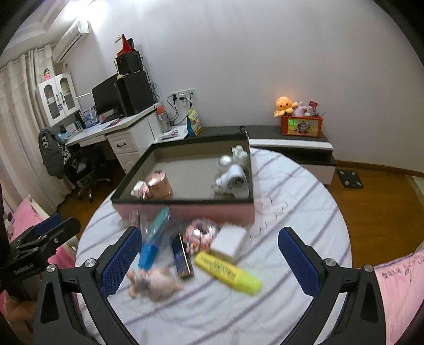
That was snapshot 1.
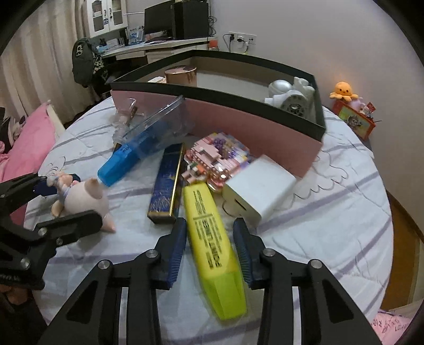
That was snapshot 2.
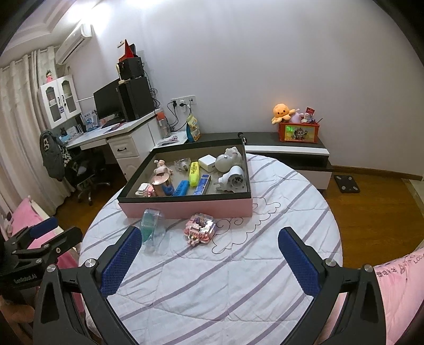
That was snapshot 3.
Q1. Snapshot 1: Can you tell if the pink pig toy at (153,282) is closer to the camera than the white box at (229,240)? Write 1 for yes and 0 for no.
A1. 1

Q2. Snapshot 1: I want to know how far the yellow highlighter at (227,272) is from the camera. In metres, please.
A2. 0.193 metres.

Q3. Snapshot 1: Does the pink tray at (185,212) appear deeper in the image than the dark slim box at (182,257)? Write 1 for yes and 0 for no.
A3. 1

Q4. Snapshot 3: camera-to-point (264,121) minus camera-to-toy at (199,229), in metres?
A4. 1.055 metres.

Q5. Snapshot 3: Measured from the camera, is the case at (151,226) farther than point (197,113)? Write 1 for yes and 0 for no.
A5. 0

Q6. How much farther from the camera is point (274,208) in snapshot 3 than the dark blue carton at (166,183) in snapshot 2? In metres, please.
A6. 0.169 metres.

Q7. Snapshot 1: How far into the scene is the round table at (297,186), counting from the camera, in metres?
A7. 0.301 metres.

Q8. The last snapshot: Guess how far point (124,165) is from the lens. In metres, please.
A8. 1.347 metres.

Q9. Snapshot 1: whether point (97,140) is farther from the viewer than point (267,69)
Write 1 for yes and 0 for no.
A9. 1

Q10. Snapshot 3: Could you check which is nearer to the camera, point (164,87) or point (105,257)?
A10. Point (105,257).

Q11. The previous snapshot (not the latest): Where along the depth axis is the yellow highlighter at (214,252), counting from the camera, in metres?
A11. 0.095 metres.

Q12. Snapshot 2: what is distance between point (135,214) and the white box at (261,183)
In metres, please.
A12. 0.104 metres.

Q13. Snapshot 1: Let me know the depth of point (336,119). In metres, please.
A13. 1.057 metres.

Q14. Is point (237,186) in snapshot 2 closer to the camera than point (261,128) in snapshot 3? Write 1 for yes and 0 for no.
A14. 1

